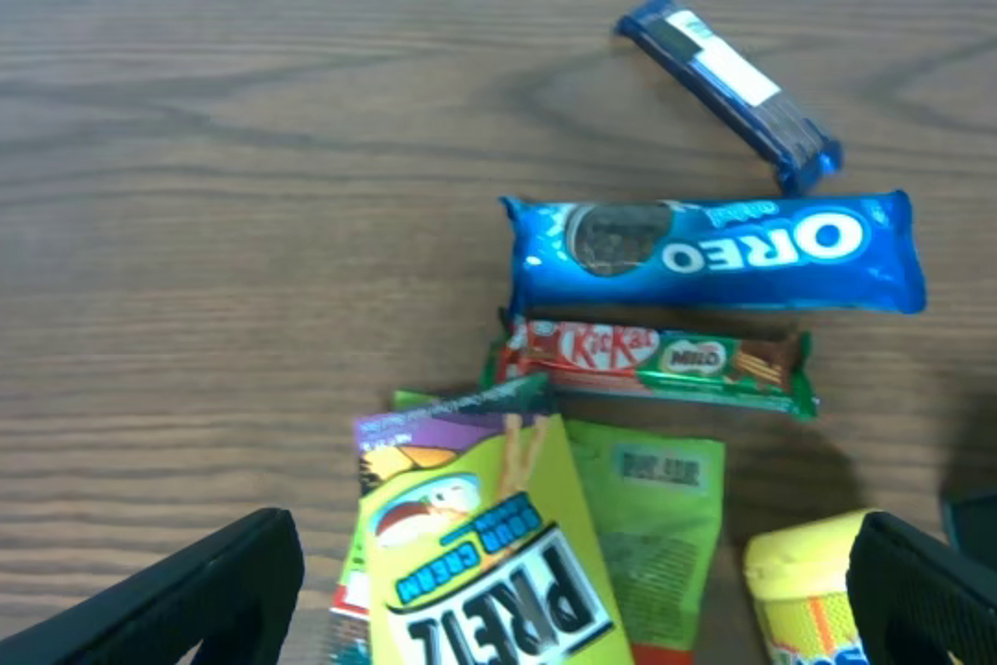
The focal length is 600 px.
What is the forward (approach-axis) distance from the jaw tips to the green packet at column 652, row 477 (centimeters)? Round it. 13 centimeters
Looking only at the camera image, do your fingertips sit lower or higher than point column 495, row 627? Higher
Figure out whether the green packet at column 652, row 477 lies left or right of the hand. Right
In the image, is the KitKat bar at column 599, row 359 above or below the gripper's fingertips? Above
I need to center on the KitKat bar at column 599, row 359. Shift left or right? Right
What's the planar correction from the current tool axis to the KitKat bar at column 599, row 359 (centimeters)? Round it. Right 1 centimeter / down 5 centimeters
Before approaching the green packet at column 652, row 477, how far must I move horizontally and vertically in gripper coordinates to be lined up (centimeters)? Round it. Right 3 centimeters / down 9 centimeters
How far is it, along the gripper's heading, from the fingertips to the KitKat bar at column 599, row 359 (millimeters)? 149 millimeters
